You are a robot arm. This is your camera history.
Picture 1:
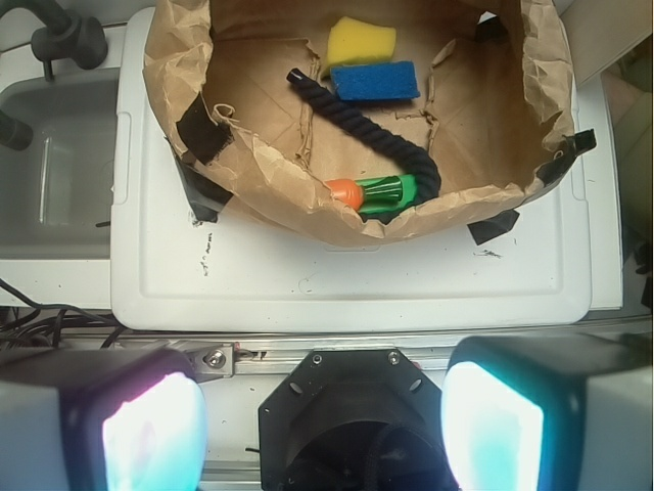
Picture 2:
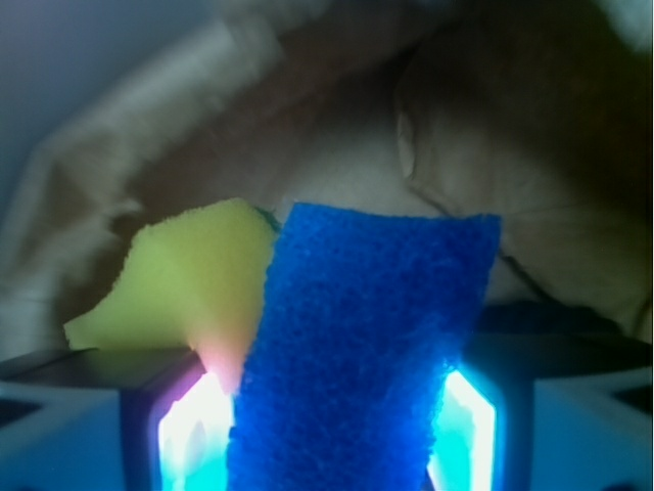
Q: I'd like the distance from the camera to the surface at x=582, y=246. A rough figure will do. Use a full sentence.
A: The camera sees the surface at x=582, y=246 at a depth of 14 cm.
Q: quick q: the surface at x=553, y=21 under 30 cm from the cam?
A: yes
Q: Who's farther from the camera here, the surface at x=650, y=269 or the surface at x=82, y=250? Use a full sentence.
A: Between the surface at x=650, y=269 and the surface at x=82, y=250, the greater distance from the camera belongs to the surface at x=650, y=269.
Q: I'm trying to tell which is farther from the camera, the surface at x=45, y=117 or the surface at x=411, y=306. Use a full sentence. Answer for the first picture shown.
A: From the camera's viewpoint, the farther of the surface at x=45, y=117 and the surface at x=411, y=306 is the surface at x=45, y=117.
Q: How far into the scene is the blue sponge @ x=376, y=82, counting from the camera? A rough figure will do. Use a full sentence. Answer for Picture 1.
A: The distance from the camera to the blue sponge @ x=376, y=82 is 26 cm.
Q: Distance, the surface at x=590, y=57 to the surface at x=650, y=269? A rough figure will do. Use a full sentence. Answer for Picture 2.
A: The real-world distance between the surface at x=590, y=57 and the surface at x=650, y=269 is approximately 9 cm.
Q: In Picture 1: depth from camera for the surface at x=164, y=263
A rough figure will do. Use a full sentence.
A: The image puts the surface at x=164, y=263 at a depth of 28 cm.
